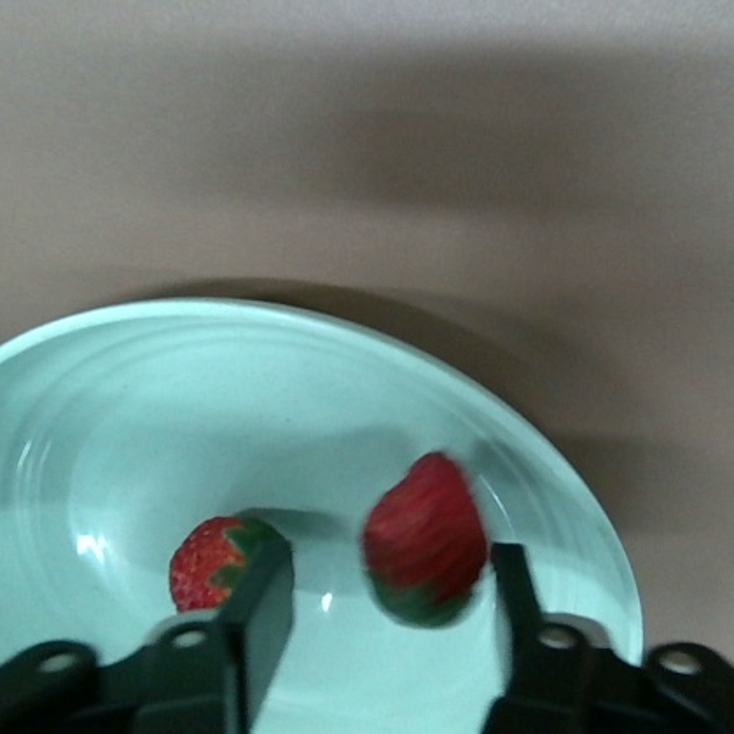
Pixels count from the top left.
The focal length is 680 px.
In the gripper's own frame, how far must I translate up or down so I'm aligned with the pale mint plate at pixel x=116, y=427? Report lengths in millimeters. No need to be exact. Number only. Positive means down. -31
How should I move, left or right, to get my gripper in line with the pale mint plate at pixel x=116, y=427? left
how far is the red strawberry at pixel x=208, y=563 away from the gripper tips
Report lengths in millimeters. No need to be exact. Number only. 52
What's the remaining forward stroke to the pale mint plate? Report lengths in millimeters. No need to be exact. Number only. 24
